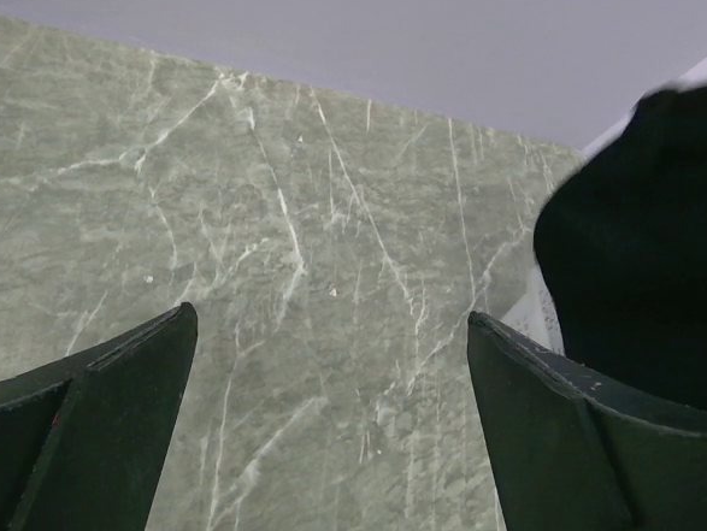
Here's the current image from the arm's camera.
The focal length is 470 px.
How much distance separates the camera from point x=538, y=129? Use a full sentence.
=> From where the picture was taken, point x=538, y=129 is about 82.6 cm away.
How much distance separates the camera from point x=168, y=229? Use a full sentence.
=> From where the picture was taken, point x=168, y=229 is about 42.7 cm away.
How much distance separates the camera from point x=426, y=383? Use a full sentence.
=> From where the picture was taken, point x=426, y=383 is about 49.3 cm away.
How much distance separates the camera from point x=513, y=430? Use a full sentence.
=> From where the picture was taken, point x=513, y=430 is about 10.9 cm away.
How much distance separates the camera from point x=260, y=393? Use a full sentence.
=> From where the picture was taken, point x=260, y=393 is about 40.3 cm away.
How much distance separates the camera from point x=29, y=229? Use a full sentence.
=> From where the picture was taken, point x=29, y=229 is about 36.8 cm away.
